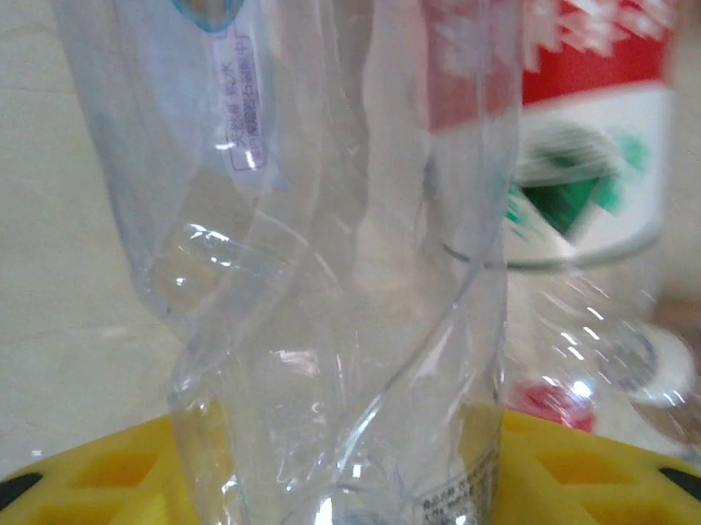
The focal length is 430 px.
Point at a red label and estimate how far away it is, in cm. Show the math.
Pixel: (583, 44)
Edges: (525, 52), (665, 52)
Span in pixels = 665 − 525 = 140 px
True span ≈ 3.0 cm
Depth = focal length × true span / span in pixels = 430 × 3.0 / 140 = 9.2 cm
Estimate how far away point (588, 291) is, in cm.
19.7
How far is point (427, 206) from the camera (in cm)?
15.8
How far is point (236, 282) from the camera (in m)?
0.148
